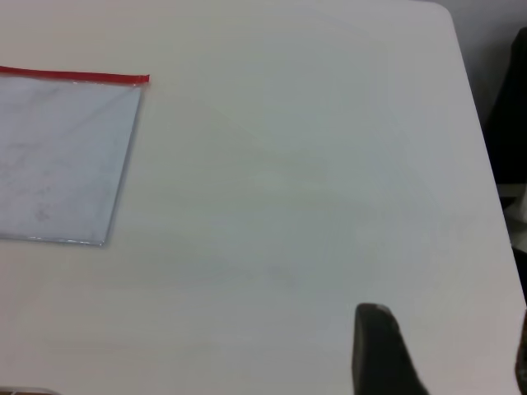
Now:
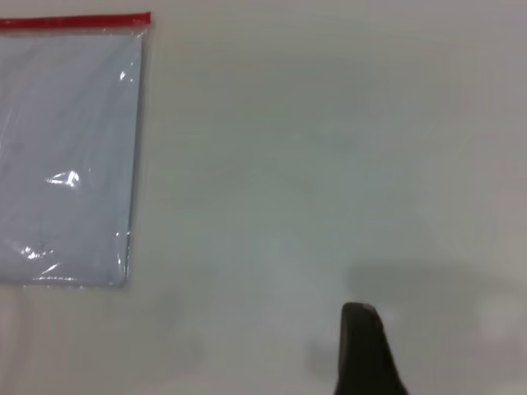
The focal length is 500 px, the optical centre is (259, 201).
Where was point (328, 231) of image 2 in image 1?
[271, 215]
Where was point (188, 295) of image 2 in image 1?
[160, 253]
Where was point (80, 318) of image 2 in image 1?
[66, 266]
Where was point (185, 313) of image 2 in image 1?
[156, 266]
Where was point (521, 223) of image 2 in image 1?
[406, 217]
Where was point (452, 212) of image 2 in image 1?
[359, 208]
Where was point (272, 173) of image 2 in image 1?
[232, 176]
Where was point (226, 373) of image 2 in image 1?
[185, 310]
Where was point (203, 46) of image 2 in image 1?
[188, 98]
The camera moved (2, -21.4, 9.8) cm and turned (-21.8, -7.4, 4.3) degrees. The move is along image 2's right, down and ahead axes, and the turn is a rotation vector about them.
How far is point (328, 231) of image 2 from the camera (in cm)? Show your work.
Same point in image 1: (271, 215)
Lens distortion: small
Corrected for the turn = (271, 215) rotated by (21.8, 7.4, -4.3) degrees = (333, 12)
Disparity in y = 12 - 231 = -219 px
Pixels from centre = 12 - 201 = -189 px
Depth = (focal length * move down - pixels from centre * move ahead) / disparity = (500 * (-21.4) - (-189) * 9.8) / (-219) = (-10700 - (-1852.2)) / (-219) = -8847.8 / (-219) = 40.4 cm
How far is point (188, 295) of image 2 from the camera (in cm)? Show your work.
Same point in image 1: (160, 253)
Lens distortion: small
Corrected for the turn = (160, 253) rotated by (21.8, 7.4, -4.3) degrees = (221, 65)
Disparity in y = 65 - 295 = -230 px
Pixels from centre = 65 - 201 = -136 px
Depth = (focal length * move down - pixels from centre * move ahead) / disparity = (500 * (-21.4) - (-136) * 9.8) / (-230) = (-10700 - (-1332.8)) / (-230) = -9367.2 / (-230) = 40.7 cm
